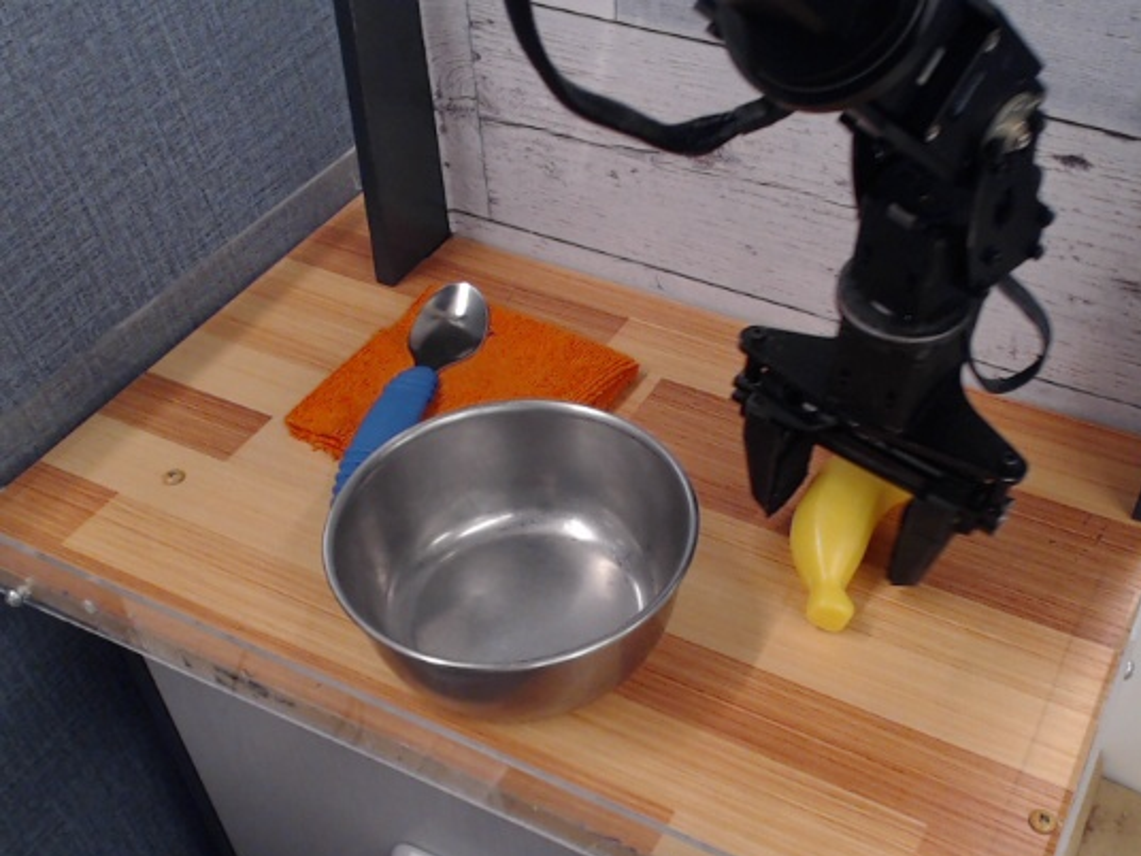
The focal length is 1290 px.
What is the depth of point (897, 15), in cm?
25.0
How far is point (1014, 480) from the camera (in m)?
0.40
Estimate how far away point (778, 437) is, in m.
0.43
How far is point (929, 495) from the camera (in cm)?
41.3
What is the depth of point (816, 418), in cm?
43.2
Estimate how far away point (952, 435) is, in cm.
40.6
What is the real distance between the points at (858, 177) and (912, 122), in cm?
6.0
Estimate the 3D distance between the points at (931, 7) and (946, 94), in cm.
4.5
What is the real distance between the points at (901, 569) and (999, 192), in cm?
15.1
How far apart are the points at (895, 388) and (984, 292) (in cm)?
4.2
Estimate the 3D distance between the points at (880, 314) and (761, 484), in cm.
10.1
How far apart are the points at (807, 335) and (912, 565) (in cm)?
8.5
